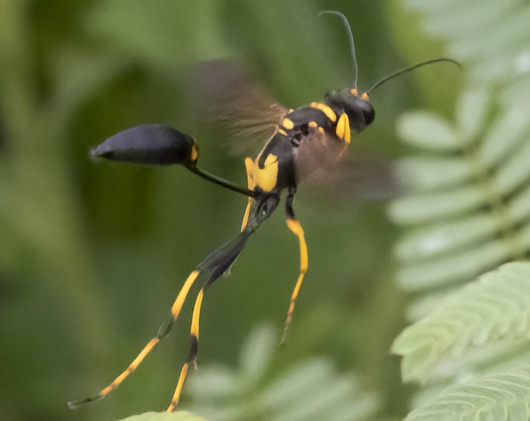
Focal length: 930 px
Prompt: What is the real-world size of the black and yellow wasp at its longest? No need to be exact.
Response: About 0.03 m.

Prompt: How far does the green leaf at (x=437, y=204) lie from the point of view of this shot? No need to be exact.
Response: About 0.07 m.

